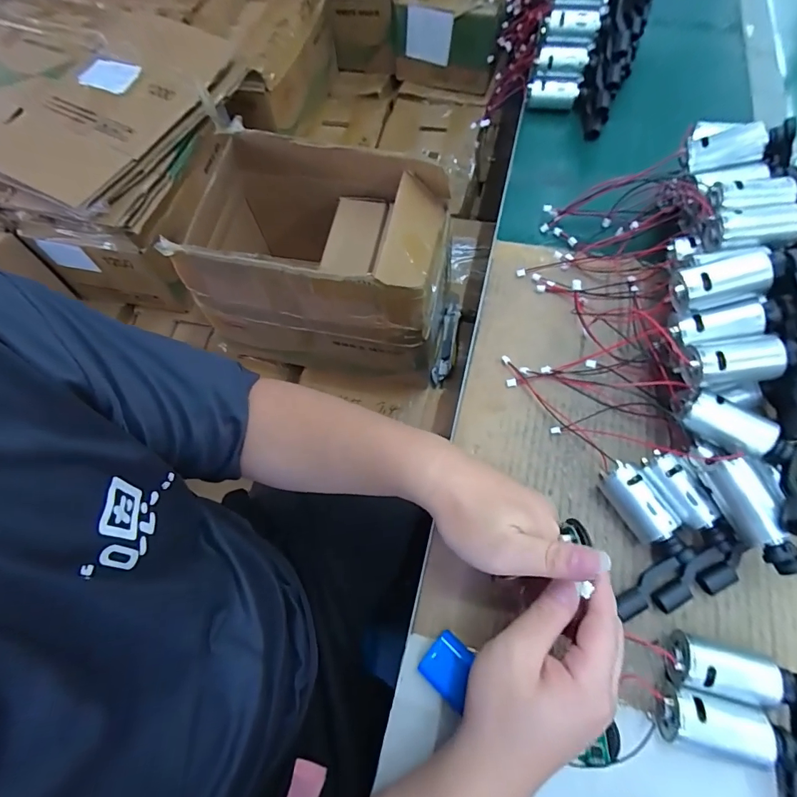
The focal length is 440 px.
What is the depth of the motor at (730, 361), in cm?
34.2
